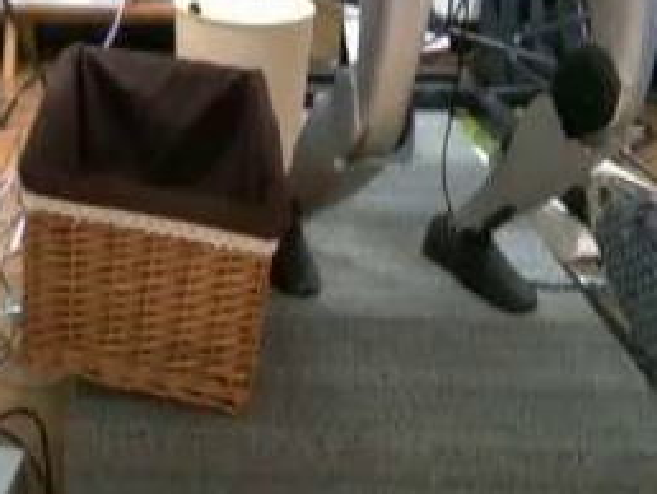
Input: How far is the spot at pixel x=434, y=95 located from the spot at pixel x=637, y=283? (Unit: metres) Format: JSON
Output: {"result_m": 1.92}
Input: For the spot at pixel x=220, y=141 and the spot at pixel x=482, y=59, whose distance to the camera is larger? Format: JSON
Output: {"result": "spot at pixel x=482, y=59"}
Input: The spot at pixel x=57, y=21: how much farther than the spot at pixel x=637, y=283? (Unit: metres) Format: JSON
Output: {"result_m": 2.16}
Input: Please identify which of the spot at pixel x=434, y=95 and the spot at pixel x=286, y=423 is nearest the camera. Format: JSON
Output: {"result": "spot at pixel x=286, y=423"}
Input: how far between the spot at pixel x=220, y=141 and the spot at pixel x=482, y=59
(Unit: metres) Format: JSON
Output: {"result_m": 1.03}
